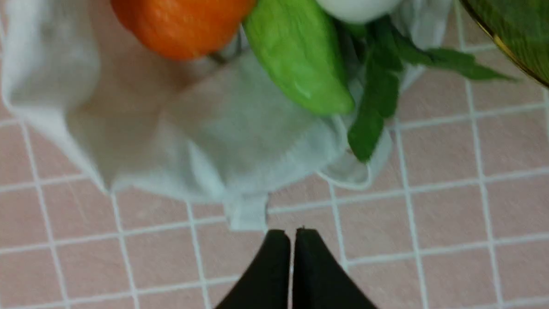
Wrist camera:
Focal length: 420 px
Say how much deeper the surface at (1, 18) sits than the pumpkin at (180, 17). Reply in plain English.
It's 7.1 centimetres deeper.
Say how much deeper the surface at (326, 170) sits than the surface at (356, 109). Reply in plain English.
It's 3.8 centimetres deeper.
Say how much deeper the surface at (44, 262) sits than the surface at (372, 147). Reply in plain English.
It's 5.0 centimetres deeper.
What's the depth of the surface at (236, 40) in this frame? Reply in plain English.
Depth: 24.1 centimetres.
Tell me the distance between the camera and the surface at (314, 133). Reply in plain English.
It's about 22.1 centimetres away.
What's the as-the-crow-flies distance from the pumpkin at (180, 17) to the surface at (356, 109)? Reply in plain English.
That's roughly 9.8 centimetres.
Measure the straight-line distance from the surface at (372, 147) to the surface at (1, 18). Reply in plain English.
My estimate is 23.8 centimetres.
